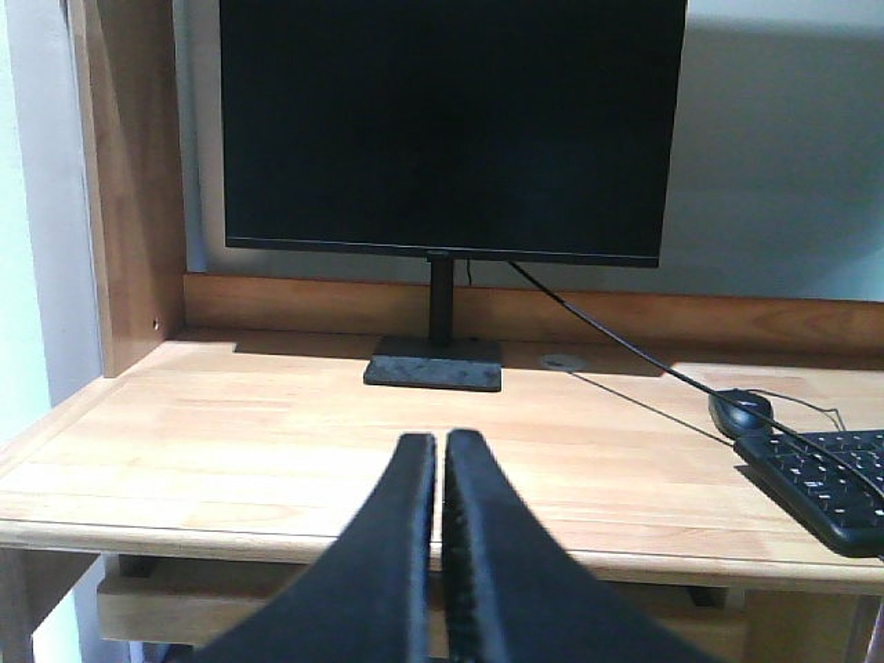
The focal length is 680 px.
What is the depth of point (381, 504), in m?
0.080
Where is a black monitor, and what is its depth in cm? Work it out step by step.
Location: (449, 125)
Opposite edges: (224, 196), (665, 196)
Span in the image = 665 - 224 = 441 px
Real span ≈ 52.2 cm
Distance from the camera = focal length × real span / span in the image = 680 × 52.2 / 441 = 80.5 cm
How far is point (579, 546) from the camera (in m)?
0.548
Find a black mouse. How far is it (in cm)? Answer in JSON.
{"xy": [741, 416], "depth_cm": 71.5}
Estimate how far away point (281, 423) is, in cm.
70.8
